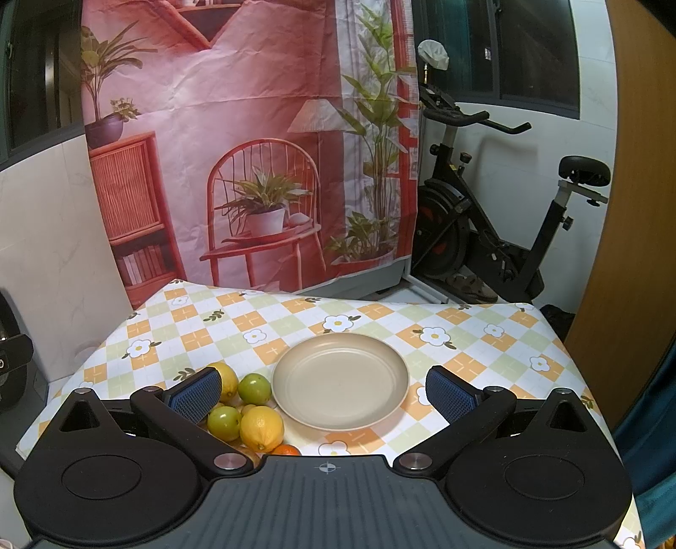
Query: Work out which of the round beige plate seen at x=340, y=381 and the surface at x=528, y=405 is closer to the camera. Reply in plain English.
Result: That's the surface at x=528, y=405.
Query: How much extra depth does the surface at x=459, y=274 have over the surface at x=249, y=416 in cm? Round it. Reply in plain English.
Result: Around 121 centimeters, I think.
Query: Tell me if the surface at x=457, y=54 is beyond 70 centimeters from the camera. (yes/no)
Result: Yes
